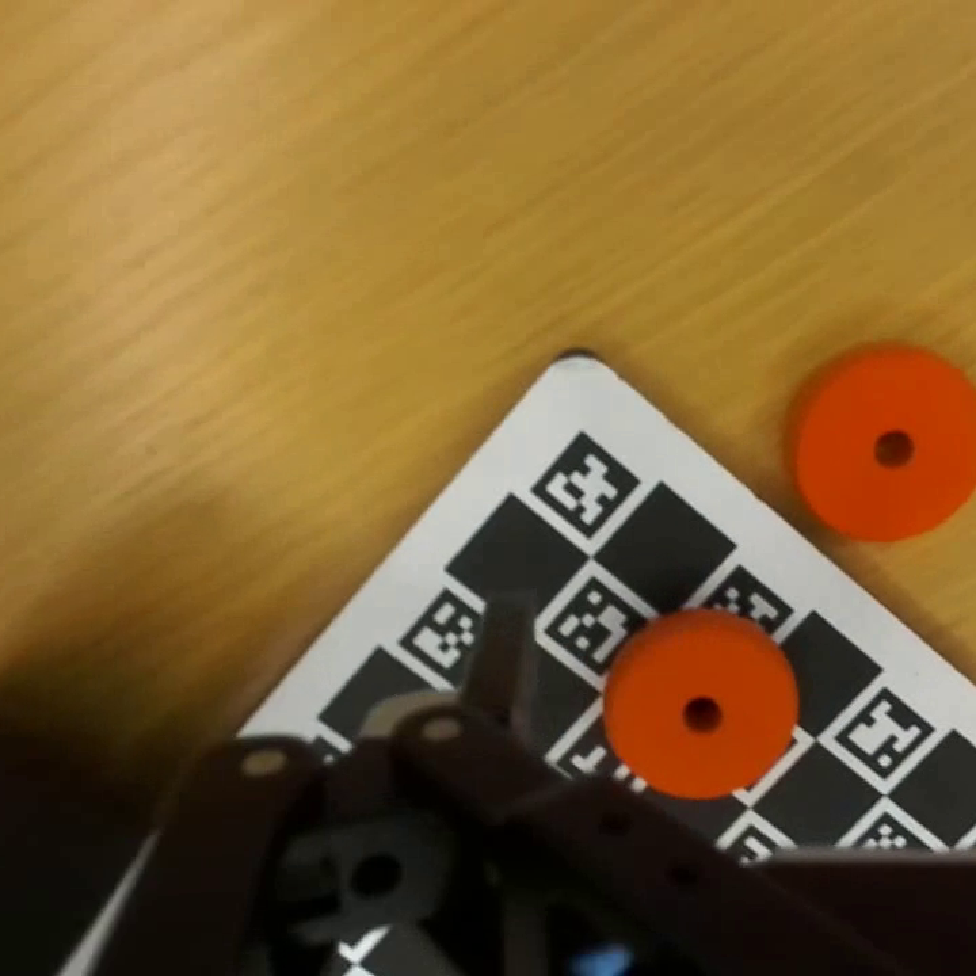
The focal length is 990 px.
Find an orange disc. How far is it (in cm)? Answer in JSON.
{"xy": [694, 664], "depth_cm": 18.6}
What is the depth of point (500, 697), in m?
0.125
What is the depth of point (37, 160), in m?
0.174
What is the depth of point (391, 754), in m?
0.112
